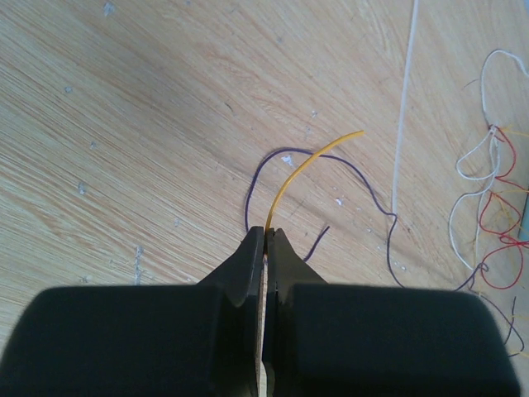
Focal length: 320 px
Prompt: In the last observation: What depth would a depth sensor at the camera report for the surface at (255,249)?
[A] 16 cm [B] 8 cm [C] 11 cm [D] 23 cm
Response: [C]

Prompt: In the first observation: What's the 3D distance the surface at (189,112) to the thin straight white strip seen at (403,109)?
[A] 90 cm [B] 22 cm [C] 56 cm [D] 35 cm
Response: [B]

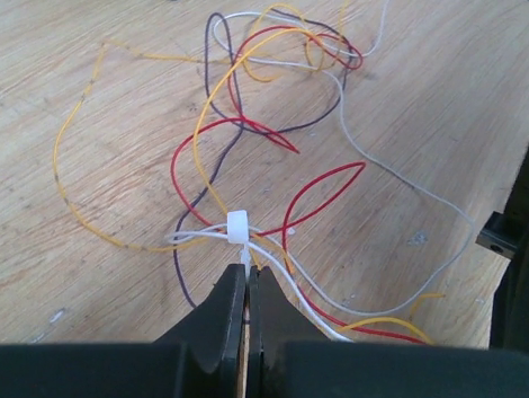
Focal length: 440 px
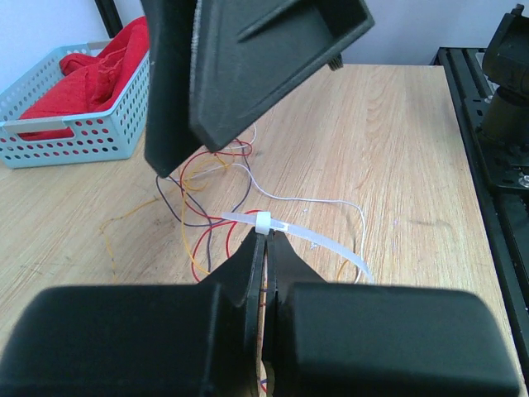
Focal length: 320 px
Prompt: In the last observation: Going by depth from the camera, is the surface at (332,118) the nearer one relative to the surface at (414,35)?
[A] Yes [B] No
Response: [A]

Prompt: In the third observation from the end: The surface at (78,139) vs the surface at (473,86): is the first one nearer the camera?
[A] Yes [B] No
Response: [A]

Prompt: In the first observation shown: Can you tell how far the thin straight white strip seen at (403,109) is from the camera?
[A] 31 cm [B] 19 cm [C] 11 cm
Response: [A]

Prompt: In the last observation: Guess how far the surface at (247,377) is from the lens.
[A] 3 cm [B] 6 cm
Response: [B]

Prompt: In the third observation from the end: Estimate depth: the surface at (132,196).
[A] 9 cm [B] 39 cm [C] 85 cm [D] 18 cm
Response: [D]

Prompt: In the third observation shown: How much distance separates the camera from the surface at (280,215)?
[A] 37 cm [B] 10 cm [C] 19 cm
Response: [A]

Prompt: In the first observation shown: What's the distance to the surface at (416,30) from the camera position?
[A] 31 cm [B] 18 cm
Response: [A]

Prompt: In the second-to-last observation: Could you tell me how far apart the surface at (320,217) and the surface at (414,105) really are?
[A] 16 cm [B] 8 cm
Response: [A]

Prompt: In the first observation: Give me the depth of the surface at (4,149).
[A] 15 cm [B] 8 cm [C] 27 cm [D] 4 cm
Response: [A]

